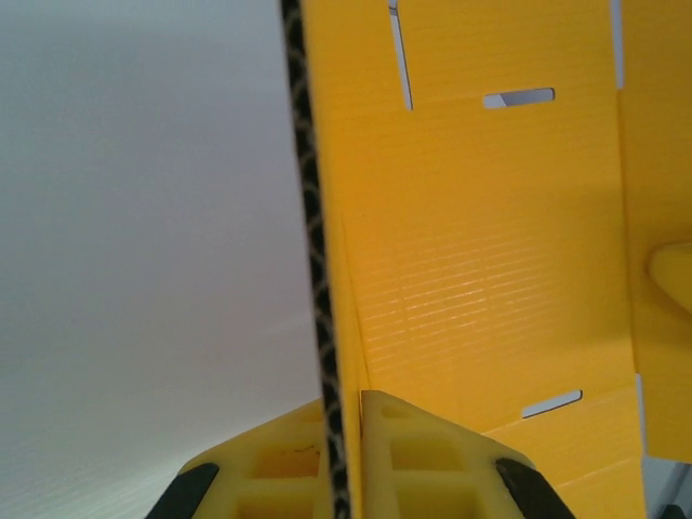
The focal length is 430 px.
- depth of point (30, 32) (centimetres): 29.4
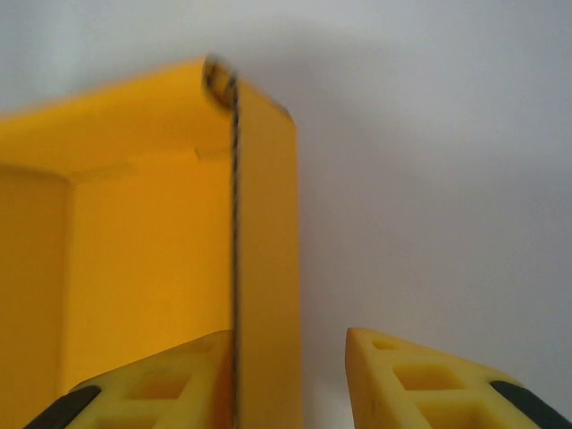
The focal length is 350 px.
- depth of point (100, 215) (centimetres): 15.7
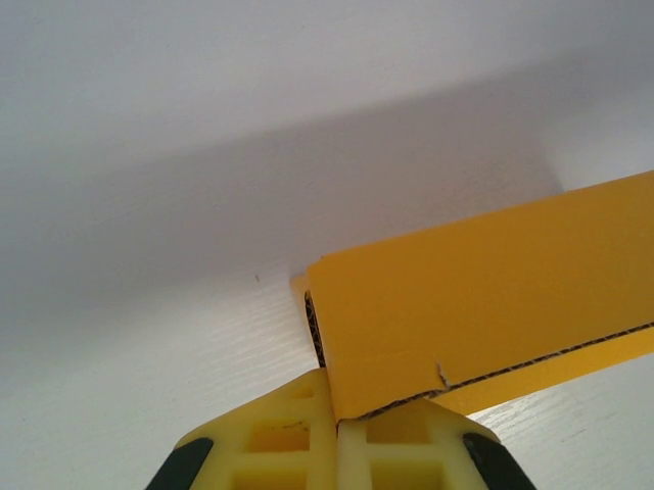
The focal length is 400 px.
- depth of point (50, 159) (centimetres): 18.2
